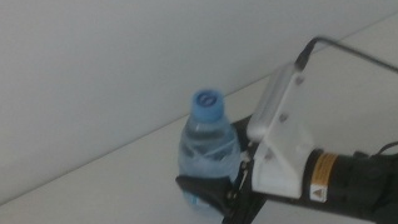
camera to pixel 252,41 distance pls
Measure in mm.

757 mm.

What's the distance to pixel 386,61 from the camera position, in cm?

It's about 80.7 cm away.

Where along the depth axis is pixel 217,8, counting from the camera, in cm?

68.9 cm or so.

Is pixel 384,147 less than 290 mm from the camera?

no

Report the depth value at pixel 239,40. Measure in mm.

744 mm.

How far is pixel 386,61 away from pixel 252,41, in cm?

It comes to 20.1 cm.

